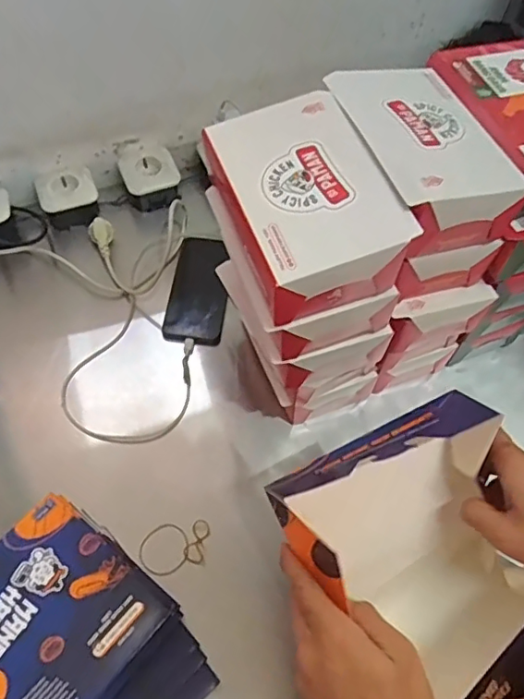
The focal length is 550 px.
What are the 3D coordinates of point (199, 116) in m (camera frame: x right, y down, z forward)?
(-0.091, -0.337, 0.802)

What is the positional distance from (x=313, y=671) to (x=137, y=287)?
54.5 centimetres

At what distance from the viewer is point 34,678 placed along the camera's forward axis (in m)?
0.47

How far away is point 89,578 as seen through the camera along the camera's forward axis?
1.657 ft

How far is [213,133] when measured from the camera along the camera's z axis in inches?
18.60

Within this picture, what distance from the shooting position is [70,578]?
1.654 feet

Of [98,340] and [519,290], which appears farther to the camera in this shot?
[98,340]

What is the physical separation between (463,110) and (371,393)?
1.134ft

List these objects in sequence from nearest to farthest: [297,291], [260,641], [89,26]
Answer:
[297,291], [260,641], [89,26]

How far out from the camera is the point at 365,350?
1.809 feet

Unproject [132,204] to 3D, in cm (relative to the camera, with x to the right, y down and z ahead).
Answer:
(-19.9, -22.3, 85.1)

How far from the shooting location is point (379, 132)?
1.506 ft

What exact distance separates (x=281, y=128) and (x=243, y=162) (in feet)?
0.17

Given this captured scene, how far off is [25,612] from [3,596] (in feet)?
0.09

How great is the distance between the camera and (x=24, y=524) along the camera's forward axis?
522 mm

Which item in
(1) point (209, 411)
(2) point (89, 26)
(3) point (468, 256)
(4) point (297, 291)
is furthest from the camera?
(2) point (89, 26)

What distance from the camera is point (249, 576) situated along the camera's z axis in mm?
605

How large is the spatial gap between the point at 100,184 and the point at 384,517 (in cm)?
68.1

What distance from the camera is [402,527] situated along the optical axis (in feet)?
1.46

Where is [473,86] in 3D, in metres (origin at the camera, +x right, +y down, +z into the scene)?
(0.199, -0.247, 0.522)

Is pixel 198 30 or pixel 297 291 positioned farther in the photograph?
pixel 198 30

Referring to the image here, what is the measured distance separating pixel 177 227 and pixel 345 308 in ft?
1.39

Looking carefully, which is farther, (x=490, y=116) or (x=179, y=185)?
(x=179, y=185)
